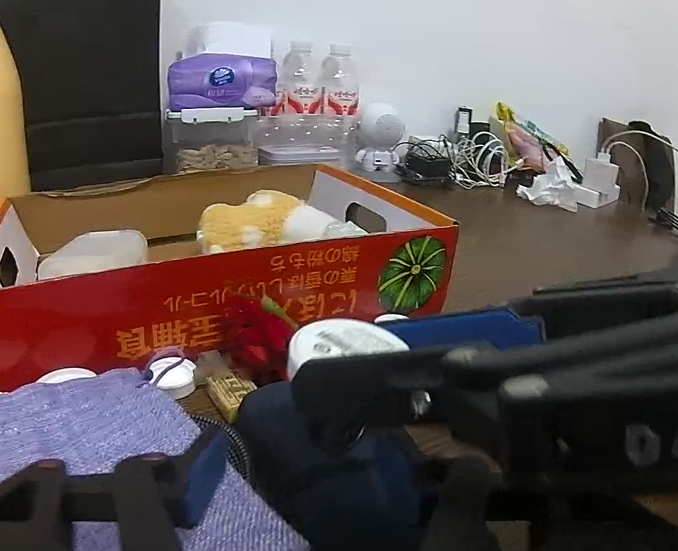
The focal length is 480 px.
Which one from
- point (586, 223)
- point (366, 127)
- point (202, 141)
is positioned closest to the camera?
point (202, 141)

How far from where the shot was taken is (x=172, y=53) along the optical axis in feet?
2.062

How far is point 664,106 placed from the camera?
121.0cm

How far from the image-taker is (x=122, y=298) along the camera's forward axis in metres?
0.235

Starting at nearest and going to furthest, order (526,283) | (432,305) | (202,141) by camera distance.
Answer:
(432,305), (526,283), (202,141)

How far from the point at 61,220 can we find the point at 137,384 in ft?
0.911

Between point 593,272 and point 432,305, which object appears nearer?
point 432,305

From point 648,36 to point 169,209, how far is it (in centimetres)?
141.6

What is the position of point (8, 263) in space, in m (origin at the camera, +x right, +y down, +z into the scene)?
(-0.249, -0.015, 0.300)

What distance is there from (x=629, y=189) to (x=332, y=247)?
921mm

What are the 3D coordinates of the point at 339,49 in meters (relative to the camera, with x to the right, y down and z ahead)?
(0.006, -0.366, 0.714)

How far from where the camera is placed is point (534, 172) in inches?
34.85

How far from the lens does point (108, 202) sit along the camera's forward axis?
1.379ft

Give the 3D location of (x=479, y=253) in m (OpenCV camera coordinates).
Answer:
(0.151, -0.025, 0.504)

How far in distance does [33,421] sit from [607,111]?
135.5 cm

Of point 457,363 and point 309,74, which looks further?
point 309,74

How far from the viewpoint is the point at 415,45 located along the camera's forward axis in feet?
2.617

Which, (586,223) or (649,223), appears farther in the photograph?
(649,223)

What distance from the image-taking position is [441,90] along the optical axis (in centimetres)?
85.8

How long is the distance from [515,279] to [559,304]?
31.5 cm

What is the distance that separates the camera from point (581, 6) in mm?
926

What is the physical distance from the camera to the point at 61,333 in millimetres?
224

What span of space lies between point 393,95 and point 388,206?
492 millimetres
